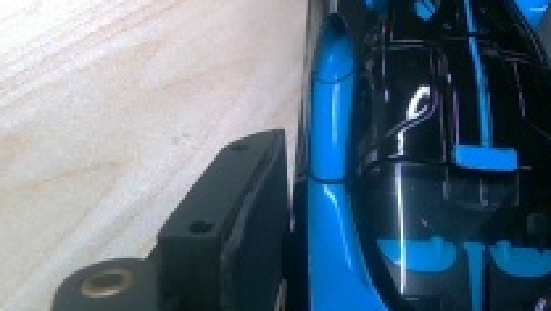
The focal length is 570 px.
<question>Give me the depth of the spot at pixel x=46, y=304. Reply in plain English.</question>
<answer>About 11.9 cm.</answer>
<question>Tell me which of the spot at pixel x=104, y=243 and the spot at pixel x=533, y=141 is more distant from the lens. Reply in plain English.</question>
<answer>The spot at pixel x=104, y=243, I'd say.</answer>
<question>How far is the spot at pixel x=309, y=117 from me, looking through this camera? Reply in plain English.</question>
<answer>11.1 cm from the camera.</answer>
